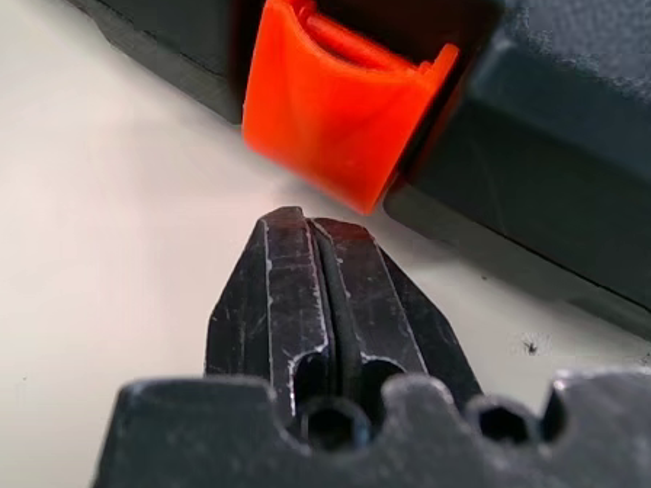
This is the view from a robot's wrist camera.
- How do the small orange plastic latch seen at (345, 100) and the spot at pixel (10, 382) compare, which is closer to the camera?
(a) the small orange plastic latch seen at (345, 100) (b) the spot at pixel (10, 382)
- (a) the small orange plastic latch seen at (345, 100)
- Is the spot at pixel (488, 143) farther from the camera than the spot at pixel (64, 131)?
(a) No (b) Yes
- (a) No
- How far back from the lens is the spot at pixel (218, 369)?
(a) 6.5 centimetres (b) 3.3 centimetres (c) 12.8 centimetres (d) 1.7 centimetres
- (a) 6.5 centimetres
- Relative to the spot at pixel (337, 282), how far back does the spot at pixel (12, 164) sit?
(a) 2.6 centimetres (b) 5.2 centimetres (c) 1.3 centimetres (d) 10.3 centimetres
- (b) 5.2 centimetres
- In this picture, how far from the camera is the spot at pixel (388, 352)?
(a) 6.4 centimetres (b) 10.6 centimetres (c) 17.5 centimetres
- (a) 6.4 centimetres
